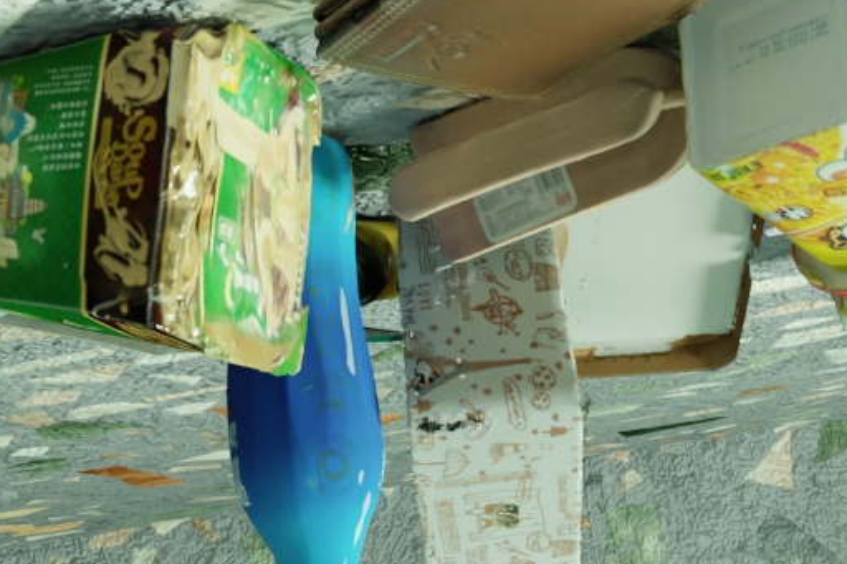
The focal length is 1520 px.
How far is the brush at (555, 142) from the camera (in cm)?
63.6
